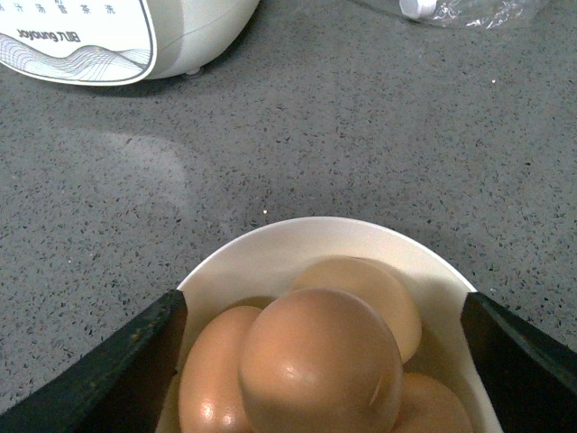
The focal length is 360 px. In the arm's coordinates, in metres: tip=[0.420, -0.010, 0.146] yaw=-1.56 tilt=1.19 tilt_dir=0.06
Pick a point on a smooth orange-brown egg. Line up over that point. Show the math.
Smooth orange-brown egg: pixel (320, 362)
Where the gripper would land: (317, 301)
Gap right in the picture ≈ 0.001 m
Gap up in the picture ≈ -0.020 m
Picture right, in the arm's axes = (cos(yaw), sin(yaw)) = (cos(-1.56), sin(-1.56)) = (0.011, -1.000)
Picture up, in the arm's axes = (-sin(yaw), cos(yaw)) = (1.000, 0.011)
Move = gap right · picture right + gap up · picture up = 0.001 · (0.011, -1.000) + (-0.020) · (1.000, 0.011) = (-0.020, -0.001) m
New position = tip + move = (0.420, -0.010) + (-0.020, -0.001) = (0.400, -0.011) m
Distance to move = √((-0.020)² + (-0.001)²) = 0.02002 m
Lined up before the move (within 0.02 m)? 0.02002 ≥ 0.02, so no
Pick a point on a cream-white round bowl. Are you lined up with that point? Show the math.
Cream-white round bowl: pixel (271, 238)
Where the gripper would land: (317, 301)
Gap right in the picture ≈ -0.018 m
Gap up in the picture ≈ 0.036 m
Picture right, in the arm's axes = (cos(yaw), sin(yaw)) = (cos(-1.56), sin(-1.56)) = (0.011, -1.000)
Picture up, in the arm's axes = (-sin(yaw), cos(yaw)) = (1.000, 0.011)
Move = gap right · picture right + gap up · picture up = -0.018 · (0.011, -1.000) + 0.036 · (1.000, 0.011) = (0.036, 0.018) m
New position = tip + move = (0.420, -0.010) + (0.036, 0.018) = (0.456, 0.008) m
Distance to move = √(0.036² + 0.018²) = 0.040 m
Lined up (within 0.02 m)? 0.040 ≥ 0.02, so no
